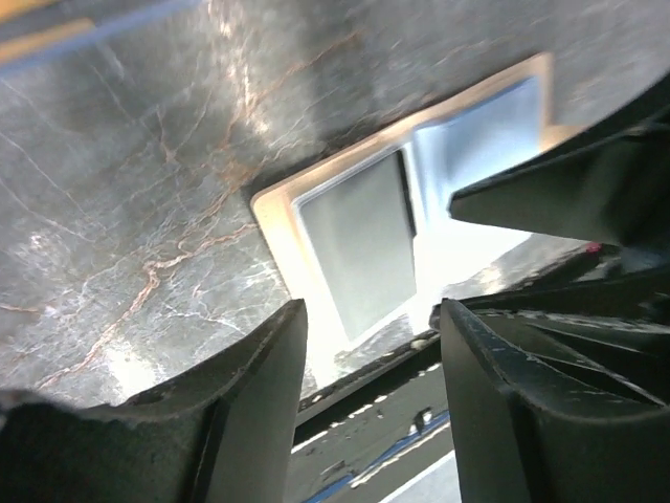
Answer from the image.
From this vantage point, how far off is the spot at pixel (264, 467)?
about 9 cm
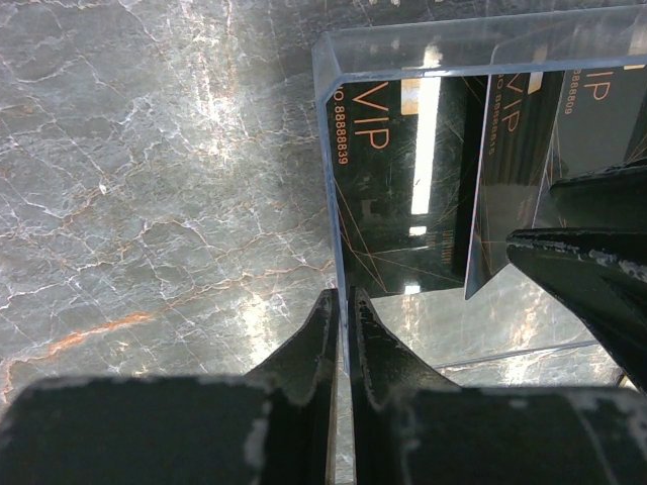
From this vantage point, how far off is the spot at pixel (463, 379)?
about 24 cm
